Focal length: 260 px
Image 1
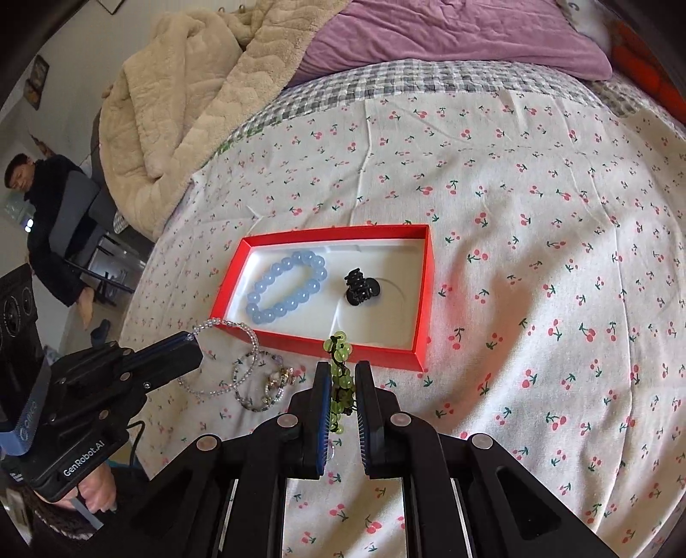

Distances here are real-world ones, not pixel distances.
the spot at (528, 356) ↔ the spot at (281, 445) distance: 17.2 cm
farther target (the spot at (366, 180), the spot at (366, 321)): the spot at (366, 180)
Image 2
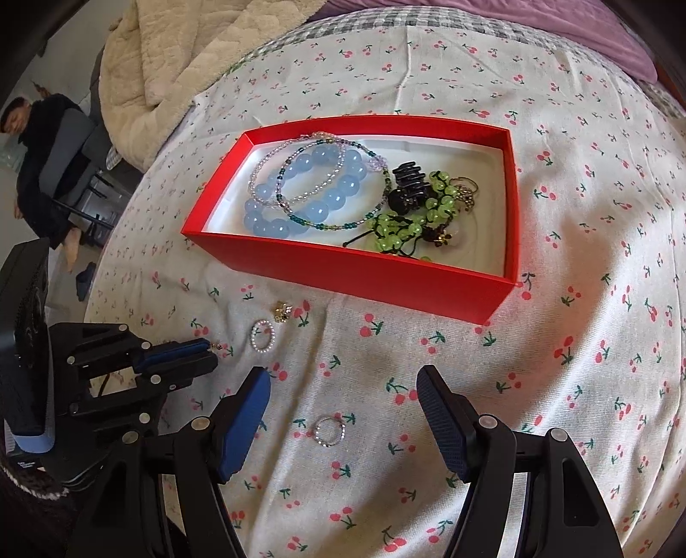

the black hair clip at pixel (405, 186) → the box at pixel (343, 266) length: 4.7 cm
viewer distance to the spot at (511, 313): 12.2 cm
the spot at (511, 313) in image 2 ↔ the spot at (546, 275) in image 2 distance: 3.4 cm
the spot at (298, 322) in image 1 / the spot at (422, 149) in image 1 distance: 25.4 cm
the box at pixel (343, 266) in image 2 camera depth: 11.4 cm
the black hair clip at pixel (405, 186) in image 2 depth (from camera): 11.0 cm
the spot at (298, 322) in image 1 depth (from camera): 20.3 cm
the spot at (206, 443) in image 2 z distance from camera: 6.6 cm
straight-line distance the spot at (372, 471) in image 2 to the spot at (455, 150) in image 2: 17.9 cm
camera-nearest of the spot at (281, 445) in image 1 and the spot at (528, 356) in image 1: the spot at (281, 445) in image 1
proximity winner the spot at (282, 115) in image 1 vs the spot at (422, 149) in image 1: the spot at (422, 149) in image 1
